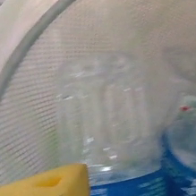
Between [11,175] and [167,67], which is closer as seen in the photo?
[11,175]

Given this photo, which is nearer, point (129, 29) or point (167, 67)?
point (129, 29)

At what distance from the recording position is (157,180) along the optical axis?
208 millimetres

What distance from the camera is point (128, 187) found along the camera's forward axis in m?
0.198

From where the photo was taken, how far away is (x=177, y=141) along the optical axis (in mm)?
225

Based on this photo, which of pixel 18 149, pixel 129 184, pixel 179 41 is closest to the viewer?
pixel 129 184

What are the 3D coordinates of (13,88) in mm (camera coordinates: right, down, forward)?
(-50, -6, 219)

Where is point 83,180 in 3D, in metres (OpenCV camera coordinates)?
(-0.003, 0.020, 0.091)

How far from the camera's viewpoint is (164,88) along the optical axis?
0.930ft

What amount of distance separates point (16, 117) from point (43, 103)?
0.022m

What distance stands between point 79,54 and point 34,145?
65mm

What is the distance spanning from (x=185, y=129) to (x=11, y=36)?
122 mm

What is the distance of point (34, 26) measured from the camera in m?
0.211

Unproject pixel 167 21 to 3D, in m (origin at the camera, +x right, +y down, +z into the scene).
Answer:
(0.051, -0.056, 0.249)

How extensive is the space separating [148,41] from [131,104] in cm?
7.4

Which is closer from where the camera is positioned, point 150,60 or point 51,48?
point 51,48

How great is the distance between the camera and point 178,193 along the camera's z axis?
22.2cm

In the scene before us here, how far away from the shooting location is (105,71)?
0.215 m

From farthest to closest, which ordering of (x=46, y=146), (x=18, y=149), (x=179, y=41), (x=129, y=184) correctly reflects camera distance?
(x=179, y=41) → (x=46, y=146) → (x=18, y=149) → (x=129, y=184)

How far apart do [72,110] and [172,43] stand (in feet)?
0.355

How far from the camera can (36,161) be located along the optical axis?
0.774 ft

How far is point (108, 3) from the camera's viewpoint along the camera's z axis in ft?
0.732

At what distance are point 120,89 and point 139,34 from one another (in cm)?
6.3
